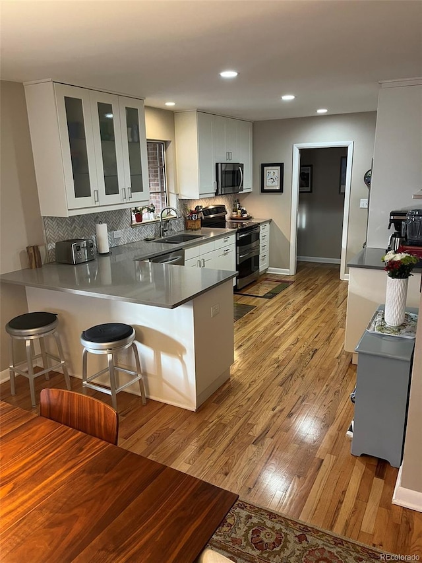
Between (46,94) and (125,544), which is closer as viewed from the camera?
(125,544)

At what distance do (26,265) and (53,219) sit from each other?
48 centimetres

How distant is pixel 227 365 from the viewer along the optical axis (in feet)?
10.7

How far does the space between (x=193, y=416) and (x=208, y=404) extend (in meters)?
0.18

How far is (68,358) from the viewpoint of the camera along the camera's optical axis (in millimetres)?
3410

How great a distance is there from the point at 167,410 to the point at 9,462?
5.54ft

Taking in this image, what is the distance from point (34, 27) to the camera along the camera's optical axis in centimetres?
198

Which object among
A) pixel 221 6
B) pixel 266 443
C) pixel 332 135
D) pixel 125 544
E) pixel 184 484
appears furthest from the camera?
pixel 332 135

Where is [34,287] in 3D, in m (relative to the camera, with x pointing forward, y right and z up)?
(3.17, -1.39, -0.05)

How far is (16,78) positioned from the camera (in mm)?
3059

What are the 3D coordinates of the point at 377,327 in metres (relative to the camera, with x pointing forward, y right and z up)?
(2.57, 1.07, -0.30)

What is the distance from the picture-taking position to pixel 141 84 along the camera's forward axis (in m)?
3.35

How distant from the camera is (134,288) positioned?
2791 mm

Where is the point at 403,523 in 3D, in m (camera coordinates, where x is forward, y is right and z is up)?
(1.95, 0.94, -1.18)

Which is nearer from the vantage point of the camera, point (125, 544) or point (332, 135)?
point (125, 544)

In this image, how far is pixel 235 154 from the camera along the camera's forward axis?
5984mm

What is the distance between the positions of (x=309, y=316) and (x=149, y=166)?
268 centimetres

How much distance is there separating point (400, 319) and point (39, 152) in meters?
3.02

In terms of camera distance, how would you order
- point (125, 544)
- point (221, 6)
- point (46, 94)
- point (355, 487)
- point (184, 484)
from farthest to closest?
1. point (46, 94)
2. point (355, 487)
3. point (221, 6)
4. point (184, 484)
5. point (125, 544)

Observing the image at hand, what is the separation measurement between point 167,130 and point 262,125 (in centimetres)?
202

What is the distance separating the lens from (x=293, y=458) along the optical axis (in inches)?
96.0

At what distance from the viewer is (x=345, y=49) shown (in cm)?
248

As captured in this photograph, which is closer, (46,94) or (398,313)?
(398,313)
